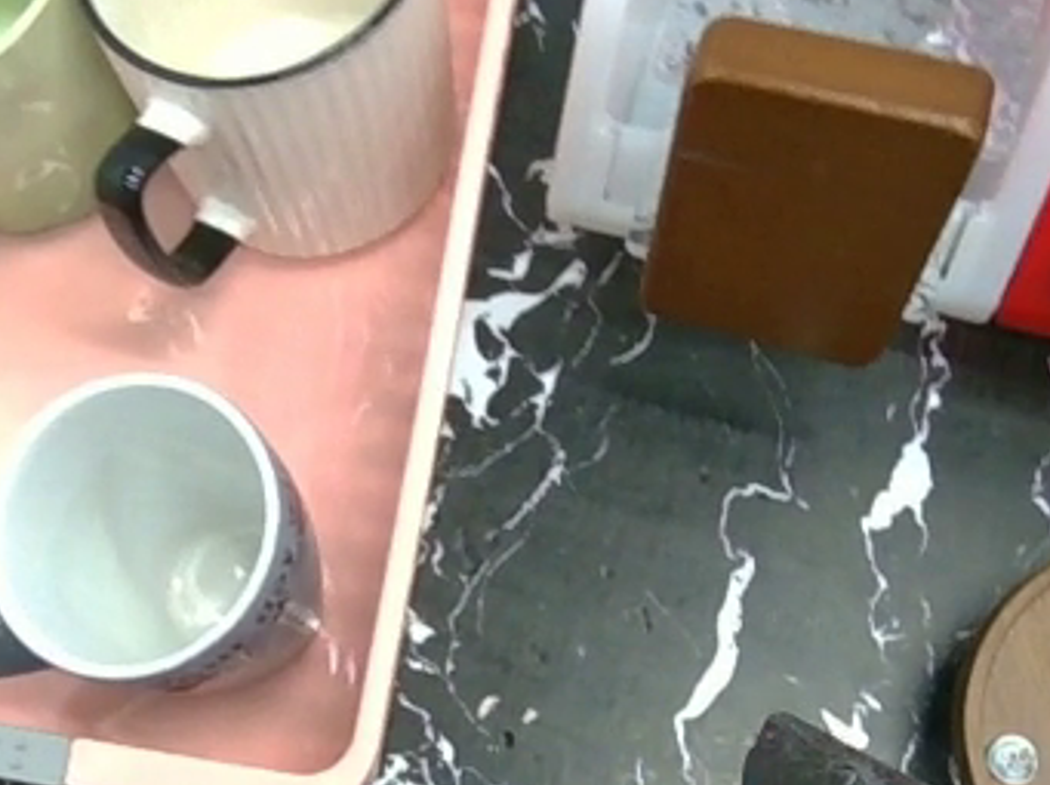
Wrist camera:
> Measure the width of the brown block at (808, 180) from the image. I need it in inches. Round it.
around 2 in
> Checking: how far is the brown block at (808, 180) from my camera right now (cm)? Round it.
around 28 cm
